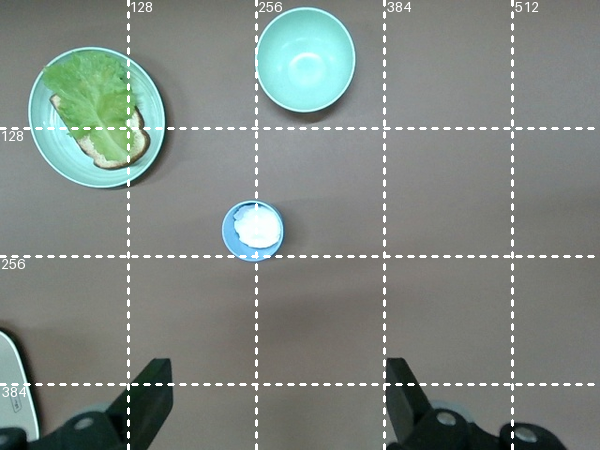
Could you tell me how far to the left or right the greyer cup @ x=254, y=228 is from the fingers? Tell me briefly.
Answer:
6.0 centimetres to the left, approximately.
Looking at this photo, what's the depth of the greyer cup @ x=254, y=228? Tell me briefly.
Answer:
Maybe 52.7 centimetres.
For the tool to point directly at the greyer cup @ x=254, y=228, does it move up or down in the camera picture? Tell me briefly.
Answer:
Looks like up.
